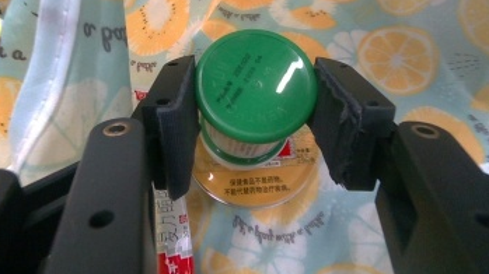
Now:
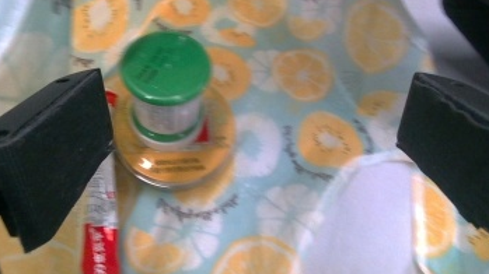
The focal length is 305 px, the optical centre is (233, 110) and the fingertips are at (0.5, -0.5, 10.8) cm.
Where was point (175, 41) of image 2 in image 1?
[266, 43]
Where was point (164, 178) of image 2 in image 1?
[241, 199]
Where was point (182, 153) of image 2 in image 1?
[260, 170]
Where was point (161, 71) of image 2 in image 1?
[247, 90]
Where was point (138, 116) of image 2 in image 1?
[211, 136]
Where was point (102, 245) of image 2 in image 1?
out of view
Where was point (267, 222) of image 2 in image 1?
[360, 248]
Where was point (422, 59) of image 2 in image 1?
out of view
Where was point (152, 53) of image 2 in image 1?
[236, 63]
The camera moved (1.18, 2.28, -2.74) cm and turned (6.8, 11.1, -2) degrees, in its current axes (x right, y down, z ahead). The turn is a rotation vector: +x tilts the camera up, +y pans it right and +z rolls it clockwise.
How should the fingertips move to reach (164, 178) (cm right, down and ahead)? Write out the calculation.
In image 1: (241, 199)
Lens distortion: small
Without the rotation = (241, 199) rotated by (-6.8, -11.1, 2) degrees = (176, 241)
Parallax in y = 241 − 178 = 63 px
Pixels from centre = 241 − 110 = 131 px
Depth = (focal length × move down − pixels from centre × move ahead) / parallax = (305 × 2.28 − 131 × (-2.74)) / 63 = (695.4 − (-358.94)) / 63 = 1054.34 / 63 = 16.7 cm
Right of the camera = (x − centre x) × depth / focal length = (164 − 233) × 16.7 / 305 = -3.8 cm
Down from the camera = (y − centre y) × depth / focal length = (178 − 110) × 16.7 / 305 = 3.7 cm
Offset = (right, down, depth) − fingertips = (-3.8, 3.7, 16.7) − (0.5, -0.5, 10.8) = (-4.3, 4.2, 5.9) cm
Is that point where the fingertips would close? no
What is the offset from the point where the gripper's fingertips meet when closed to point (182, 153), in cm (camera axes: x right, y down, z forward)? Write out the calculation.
In image 1: (260, 170)
Lens distortion: small
Without the rotation = (260, 170) rotated by (-6.8, -11.1, 2) degrees = (198, 209)
Parallax in y = 209 − 153 = 56 px
Pixels from centre = 209 − 110 = 99 px
Depth = (focal length × move down − pixels from centre × move ahead) / parallax = (305 × 2.28 − 99 × (-2.74)) / 56 = (695.4 − (-271.26)) / 56 = 966.66 / 56 = 17.3 cm
Right of the camera = (x − centre x) × depth / focal length = (182 − 233) × 17.3 / 305 = -2.9 cm
Down from the camera = (y − centre y) × depth / focal length = (153 − 110) × 17.3 / 305 = 2.4 cm
Offset = (right, down, depth) − fingertips = (-2.9, 2.4, 17.3) − (0.5, -0.5, 10.8) = (-3.4, 2.9, 6.5) cm
Is that point where the fingertips would close? no
